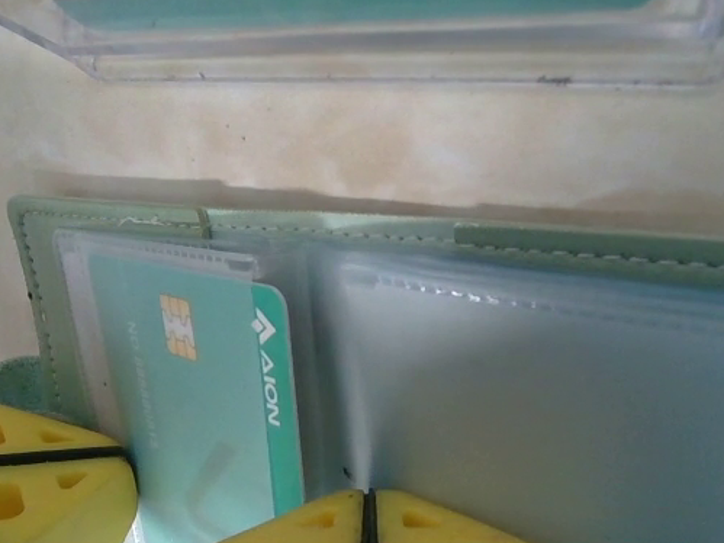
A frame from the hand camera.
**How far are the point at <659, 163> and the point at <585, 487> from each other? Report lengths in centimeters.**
Around 4.0 cm.

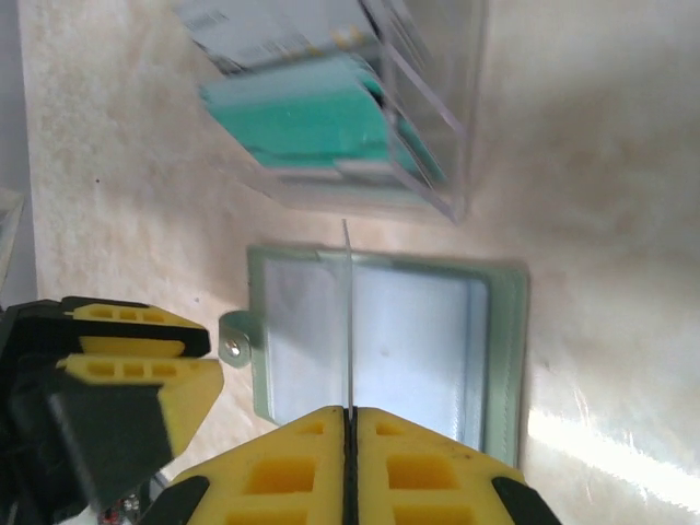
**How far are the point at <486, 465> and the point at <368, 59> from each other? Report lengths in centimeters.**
Around 11.0 cm.

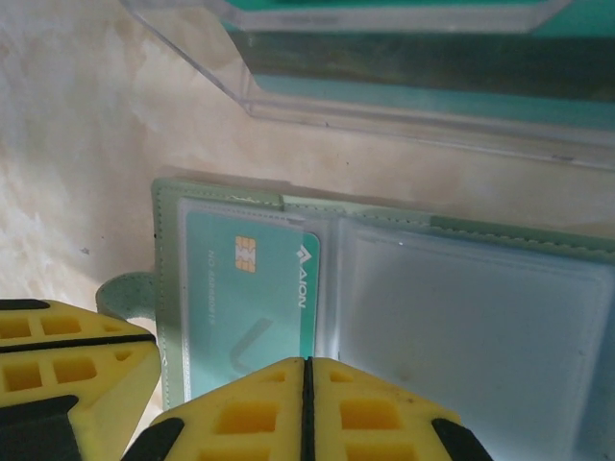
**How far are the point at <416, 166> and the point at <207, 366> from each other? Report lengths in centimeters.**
Around 10.3 cm.

